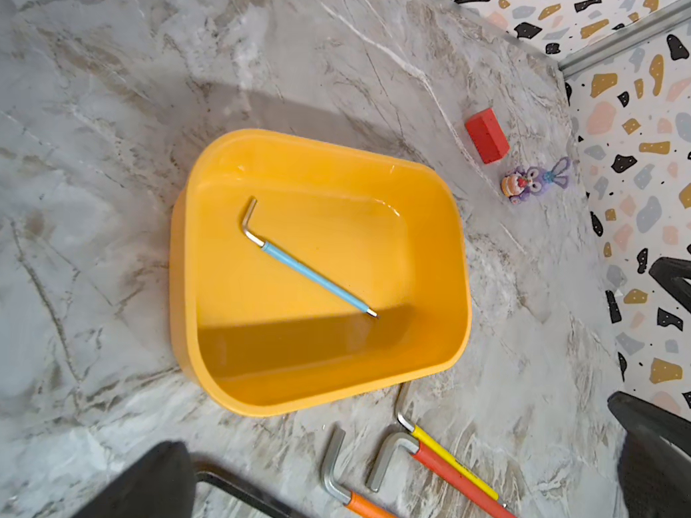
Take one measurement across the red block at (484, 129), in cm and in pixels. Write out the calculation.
Physical size ≈ 6.0 cm
Opposite edges: (477, 114), (498, 159)
Size in pixels = √((498 − 477)² + (159 − 114)²) = 50 px
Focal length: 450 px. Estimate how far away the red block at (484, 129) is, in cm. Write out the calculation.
Depth = focal length × physical size ÷ size in pixels = 450 × 6.0 ÷ 50 = 54.0 cm
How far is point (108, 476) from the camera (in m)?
0.247
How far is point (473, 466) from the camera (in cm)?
44.8
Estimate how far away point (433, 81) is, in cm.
53.5
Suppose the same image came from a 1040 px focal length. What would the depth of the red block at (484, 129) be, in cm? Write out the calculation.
Depth = focal length × physical size ÷ size in pixels = 1040 × 6.0 ÷ 50 = 124.8 cm
